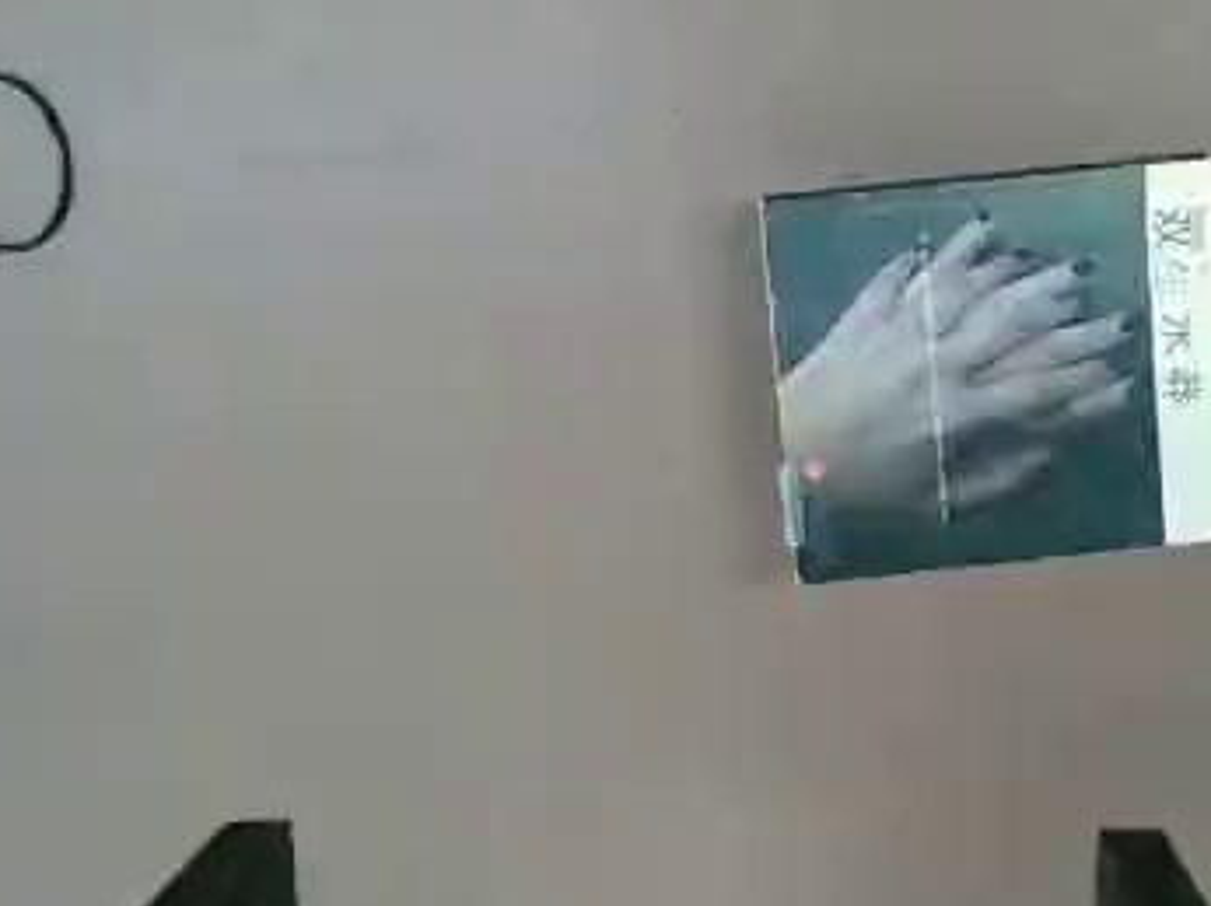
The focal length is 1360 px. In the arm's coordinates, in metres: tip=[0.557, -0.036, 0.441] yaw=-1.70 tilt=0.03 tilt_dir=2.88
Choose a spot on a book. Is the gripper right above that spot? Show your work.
Book: pixel (1013, 376)
Spot straight below the gripper: (777, 369)
Gap right in the picture: about 0.099 m
Gap up in the picture: about -0.004 m
Picture right, in the arm's axes = (cos(yaw), sin(yaw)) = (cos(-1.70), sin(-1.70)) = (-0.129, -0.992)
Picture up, in the arm's axes = (-sin(yaw), cos(yaw)) = (0.992, -0.129)
Move = gap right * picture right + gap up * picture up = 0.099 * (-0.129, -0.992) + (-0.004) * (0.992, -0.129) = (-0.017, -0.098) m
Target = tip + move = (0.557, -0.036) + (-0.017, -0.098) = (0.540, -0.134) m
Length of the move = sqrt((-0.017)^2 + (-0.098)^2) = 0.099 m
Lined up (within 0.02 m)? 0.099 >= 0.02, so no
